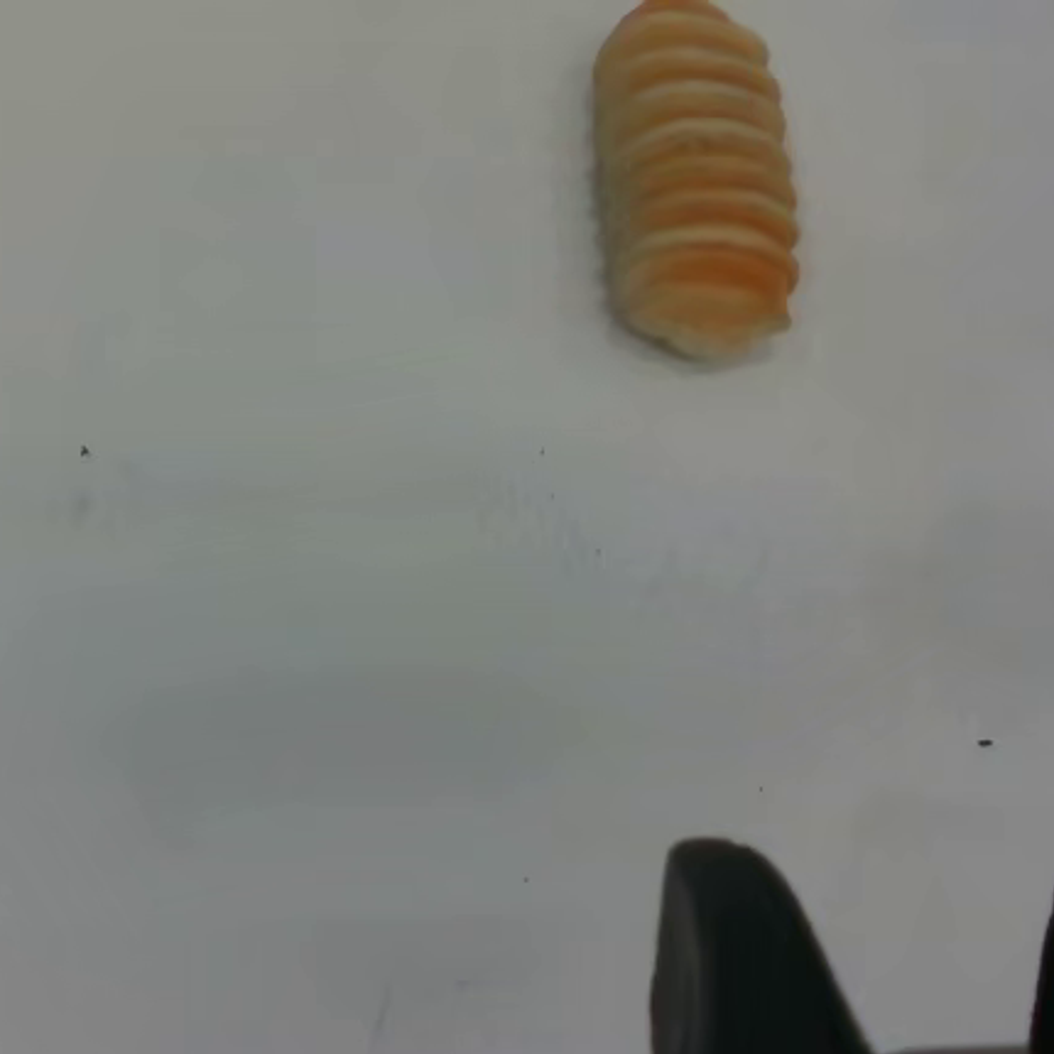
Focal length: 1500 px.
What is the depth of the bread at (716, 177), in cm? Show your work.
Real span: about 6.7 cm
Endpoints: (594, 192), (791, 168)
Span in the image = sqrt((791 - 594)^2 + (192 - 168)^2) = 198 px
Distance = focal length * real span / span in the image = 1500 * 6.7 / 198 = 50.8 cm
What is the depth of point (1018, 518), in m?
0.490
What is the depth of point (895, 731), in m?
0.459
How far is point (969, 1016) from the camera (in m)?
0.422
